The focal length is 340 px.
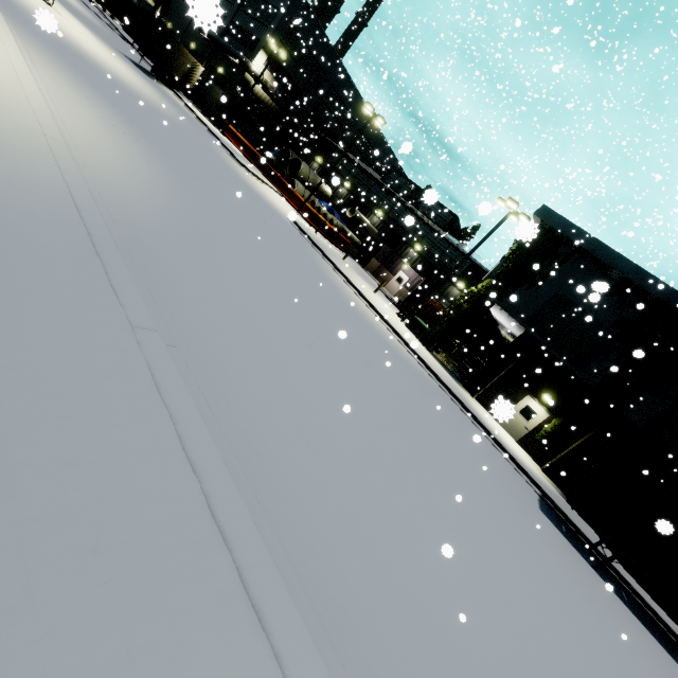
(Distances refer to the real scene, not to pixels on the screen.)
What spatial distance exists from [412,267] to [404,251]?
231 centimetres

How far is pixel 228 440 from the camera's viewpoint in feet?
13.4

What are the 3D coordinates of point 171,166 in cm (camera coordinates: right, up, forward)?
(-584, 599, 1179)

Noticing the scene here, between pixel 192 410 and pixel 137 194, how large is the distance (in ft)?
21.7

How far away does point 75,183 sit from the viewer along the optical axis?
547 cm

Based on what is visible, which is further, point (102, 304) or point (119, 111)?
point (119, 111)

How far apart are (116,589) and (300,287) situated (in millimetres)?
10483

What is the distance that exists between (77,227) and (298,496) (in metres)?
4.69

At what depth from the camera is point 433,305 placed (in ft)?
79.2

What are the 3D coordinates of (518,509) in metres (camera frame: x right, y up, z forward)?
(5.70, -5.40, 10.76)

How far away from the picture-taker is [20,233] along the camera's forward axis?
12.5 ft

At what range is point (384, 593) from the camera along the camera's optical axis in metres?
4.04

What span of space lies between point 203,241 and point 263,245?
436cm

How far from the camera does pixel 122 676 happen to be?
6.09 ft

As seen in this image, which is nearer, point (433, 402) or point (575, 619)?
point (575, 619)

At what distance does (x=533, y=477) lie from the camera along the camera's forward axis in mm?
15016

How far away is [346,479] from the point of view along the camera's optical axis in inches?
207

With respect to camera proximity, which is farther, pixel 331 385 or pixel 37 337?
pixel 331 385

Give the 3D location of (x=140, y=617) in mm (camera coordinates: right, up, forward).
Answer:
(-1223, -1713, 2088)

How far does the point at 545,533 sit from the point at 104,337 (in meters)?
13.2

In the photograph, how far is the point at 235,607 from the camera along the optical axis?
8.27ft

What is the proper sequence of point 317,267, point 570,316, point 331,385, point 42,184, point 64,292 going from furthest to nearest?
1. point 570,316
2. point 317,267
3. point 331,385
4. point 42,184
5. point 64,292

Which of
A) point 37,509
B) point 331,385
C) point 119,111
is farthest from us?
point 119,111
